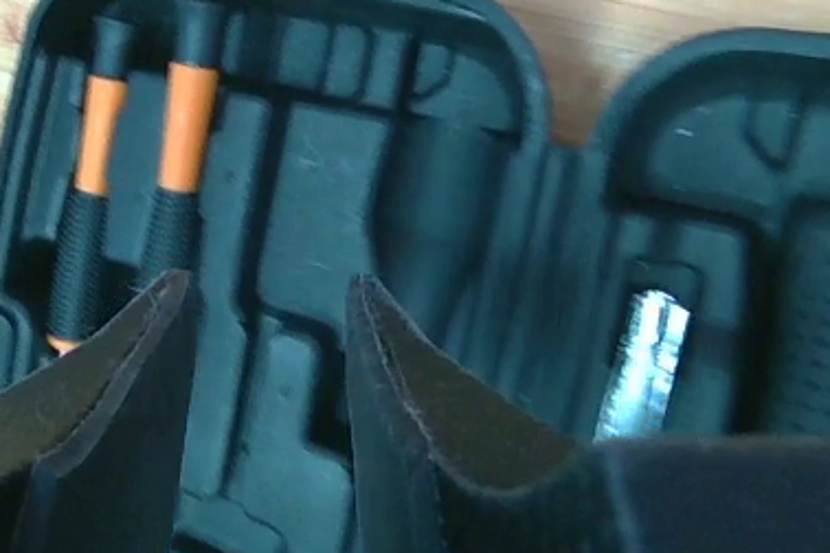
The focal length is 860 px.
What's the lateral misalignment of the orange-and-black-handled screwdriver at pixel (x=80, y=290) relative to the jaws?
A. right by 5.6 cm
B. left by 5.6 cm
B.
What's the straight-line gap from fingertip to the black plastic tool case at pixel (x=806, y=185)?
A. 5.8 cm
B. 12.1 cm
B.
